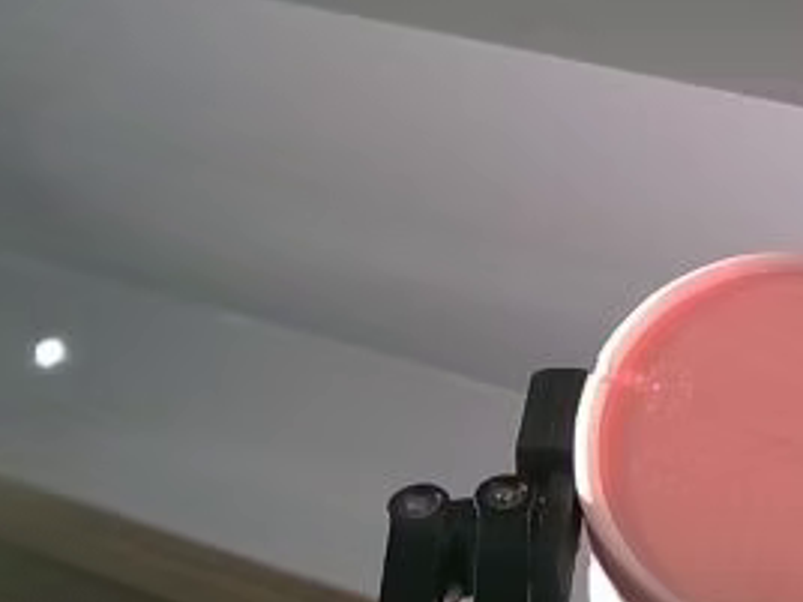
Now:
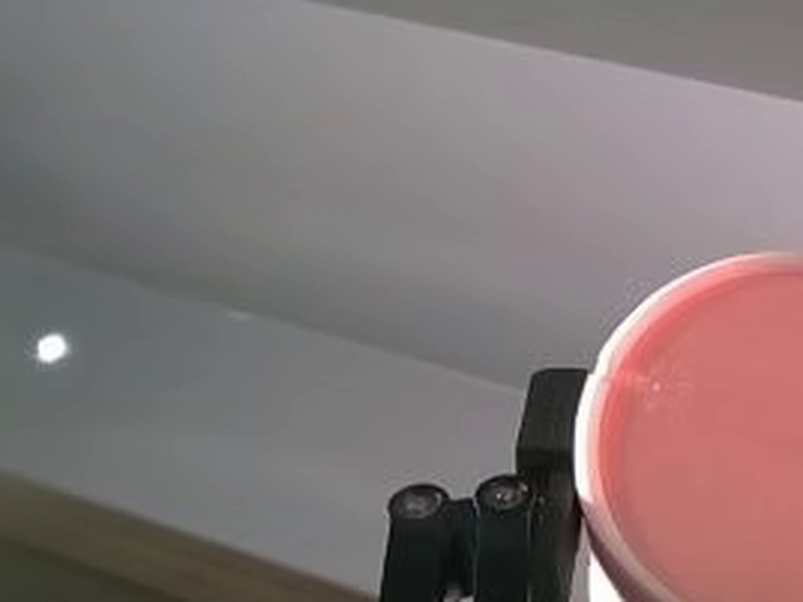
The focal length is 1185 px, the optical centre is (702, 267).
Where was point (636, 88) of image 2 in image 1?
[632, 91]
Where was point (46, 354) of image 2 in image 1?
[43, 359]
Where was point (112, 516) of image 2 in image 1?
[109, 520]
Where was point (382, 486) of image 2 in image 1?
[381, 488]
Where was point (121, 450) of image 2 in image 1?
[118, 454]
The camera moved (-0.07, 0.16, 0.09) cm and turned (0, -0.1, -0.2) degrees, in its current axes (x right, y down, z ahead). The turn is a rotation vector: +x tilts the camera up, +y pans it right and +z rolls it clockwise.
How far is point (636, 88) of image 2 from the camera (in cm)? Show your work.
Match in image 1: (632, 91)
Lens distortion: small
Without the rotation = (632, 91) rotated by (0, 0.1, 0.2) degrees = (635, 91)
Parallax in y = 91 - 88 = 3 px, too small to triangulate
Estimated depth ≈ 73.4 cm
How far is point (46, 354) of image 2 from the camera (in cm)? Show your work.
Match in image 1: (43, 359)
Lens distortion: small
Without the rotation = (43, 359) rotated by (0, 0.1, 0.2) degrees = (45, 357)
Parallax in y = 357 - 354 = 3 px, too small to triangulate
Estimated depth ≈ 123.4 cm
